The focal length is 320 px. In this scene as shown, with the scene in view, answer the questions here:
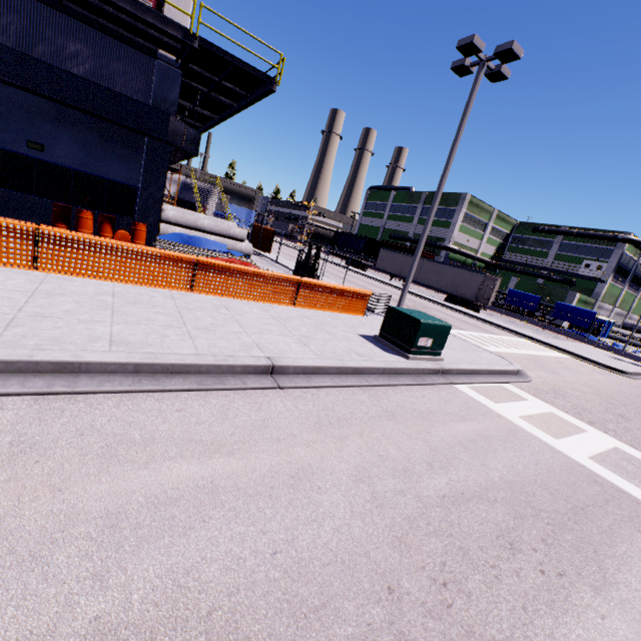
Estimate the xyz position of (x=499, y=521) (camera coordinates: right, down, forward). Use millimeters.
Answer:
(2181, 2450, 3910)

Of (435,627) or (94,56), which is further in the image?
(94,56)

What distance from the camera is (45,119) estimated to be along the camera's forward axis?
12086mm

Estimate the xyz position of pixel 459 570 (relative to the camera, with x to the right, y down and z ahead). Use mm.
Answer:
(1341, 2415, 3098)

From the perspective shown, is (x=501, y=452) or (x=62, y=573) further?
(x=501, y=452)

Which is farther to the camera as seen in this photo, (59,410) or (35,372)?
(35,372)

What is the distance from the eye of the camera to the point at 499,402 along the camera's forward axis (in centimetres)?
809

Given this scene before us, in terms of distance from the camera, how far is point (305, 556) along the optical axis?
2809 mm

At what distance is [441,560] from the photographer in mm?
3150

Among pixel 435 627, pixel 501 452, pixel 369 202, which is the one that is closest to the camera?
pixel 435 627

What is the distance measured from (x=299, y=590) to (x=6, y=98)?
1736 cm

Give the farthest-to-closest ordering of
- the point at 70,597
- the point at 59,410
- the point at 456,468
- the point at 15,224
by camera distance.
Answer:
the point at 15,224
the point at 456,468
the point at 59,410
the point at 70,597

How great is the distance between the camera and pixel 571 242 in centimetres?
5075

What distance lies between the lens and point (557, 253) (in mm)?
52219

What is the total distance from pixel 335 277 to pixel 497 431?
20.9m

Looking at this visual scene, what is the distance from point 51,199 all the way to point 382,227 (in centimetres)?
5704

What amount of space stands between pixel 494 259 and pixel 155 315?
208 ft

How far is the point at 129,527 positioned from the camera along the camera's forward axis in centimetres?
263

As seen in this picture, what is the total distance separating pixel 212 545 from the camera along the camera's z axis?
2678 millimetres

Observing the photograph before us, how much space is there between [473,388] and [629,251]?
58.0 metres

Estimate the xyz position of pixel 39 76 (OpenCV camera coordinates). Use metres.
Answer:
(-9.38, -8.14, 10.70)

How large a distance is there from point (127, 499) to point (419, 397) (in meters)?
5.64

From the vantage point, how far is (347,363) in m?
6.92
